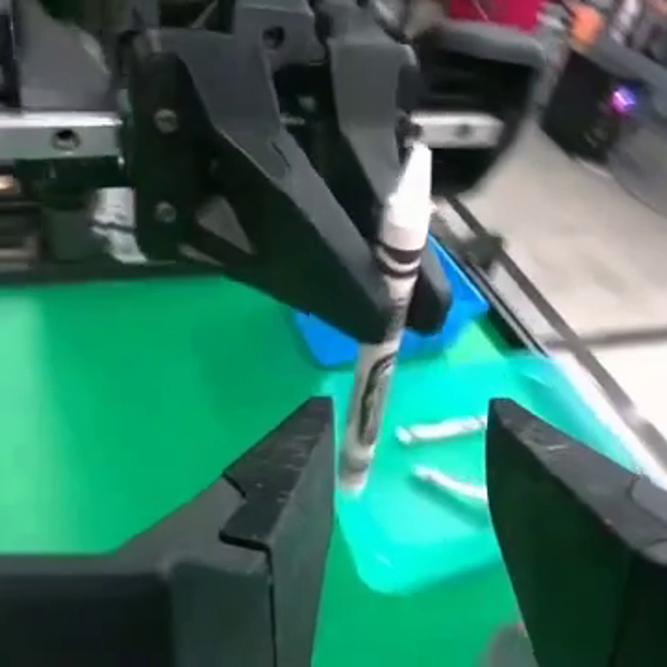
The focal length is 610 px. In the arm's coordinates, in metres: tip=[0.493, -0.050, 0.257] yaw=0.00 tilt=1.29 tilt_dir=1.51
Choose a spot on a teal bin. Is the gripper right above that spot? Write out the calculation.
Teal bin: at (414, 510)
Spot straight below the gripper: below the image
Offset right in the image ≈ 0.070 m
Offset up in the image ≈ 0.172 m
Image right, in the arm's axes = (cos(yaw), sin(yaw)) = (cos(0.00), sin(0.00)) = (1.000, 0.000)
Image up, in the arm's axes = (-sin(yaw), cos(yaw)) = (0.000, 1.000)
Move = offset right · image right + offset up · image up = 0.070 · (1.000, 0.000) + 0.172 · (0.000, 1.000) = (0.070, 0.172) m
Target = tip + move = (0.493, -0.050) + (0.070, 0.172) = (0.563, 0.122) m
Distance to move = √(0.070² + 0.172²) = 0.186 m
Lined up (within 0.02 m)? 0.186 ≥ 0.02, so no
